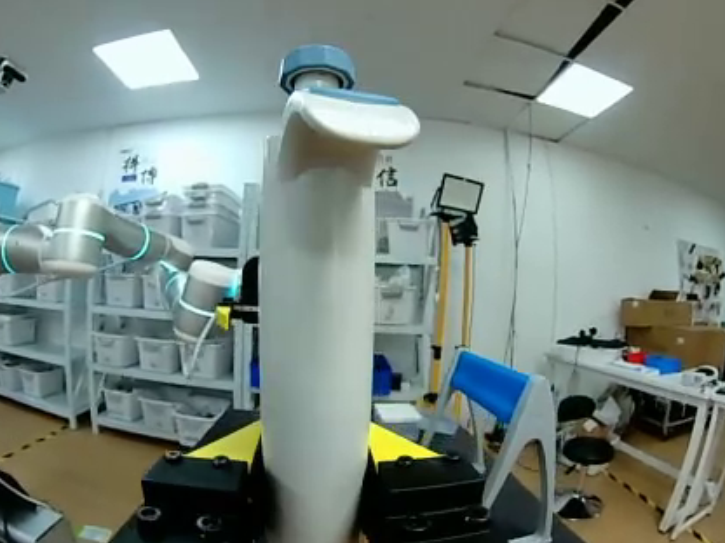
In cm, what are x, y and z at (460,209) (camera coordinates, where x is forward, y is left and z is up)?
(210.3, -58.5, 36.5)

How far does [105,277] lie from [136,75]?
1.537 m

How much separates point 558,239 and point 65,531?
372.1 cm

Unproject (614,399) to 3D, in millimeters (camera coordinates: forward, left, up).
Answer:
(2544, -2268, -1064)

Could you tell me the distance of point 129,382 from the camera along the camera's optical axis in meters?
2.348

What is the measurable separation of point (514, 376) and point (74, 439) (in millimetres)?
2732

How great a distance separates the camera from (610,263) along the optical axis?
2.985 metres

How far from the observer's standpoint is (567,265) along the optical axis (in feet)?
9.625

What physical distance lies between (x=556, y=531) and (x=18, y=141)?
481.7cm

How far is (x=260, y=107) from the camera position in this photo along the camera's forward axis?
8.934 feet

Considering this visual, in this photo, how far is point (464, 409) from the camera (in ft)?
8.583

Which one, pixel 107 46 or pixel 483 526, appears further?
pixel 107 46

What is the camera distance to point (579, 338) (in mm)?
2297

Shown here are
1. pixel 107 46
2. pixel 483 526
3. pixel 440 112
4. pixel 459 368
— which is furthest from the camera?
pixel 440 112

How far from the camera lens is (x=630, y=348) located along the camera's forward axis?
197.7 centimetres

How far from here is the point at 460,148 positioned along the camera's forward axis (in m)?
2.910

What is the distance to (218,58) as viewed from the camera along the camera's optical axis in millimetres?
2012

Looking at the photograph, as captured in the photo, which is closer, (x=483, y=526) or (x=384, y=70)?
(x=483, y=526)

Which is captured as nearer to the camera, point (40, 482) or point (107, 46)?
point (40, 482)

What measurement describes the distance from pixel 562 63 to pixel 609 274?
203.6 cm

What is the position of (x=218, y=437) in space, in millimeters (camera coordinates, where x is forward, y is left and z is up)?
(776, 340, -403)

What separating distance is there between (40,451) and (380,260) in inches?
100.90

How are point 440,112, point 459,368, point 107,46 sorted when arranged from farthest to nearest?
point 440,112 → point 107,46 → point 459,368
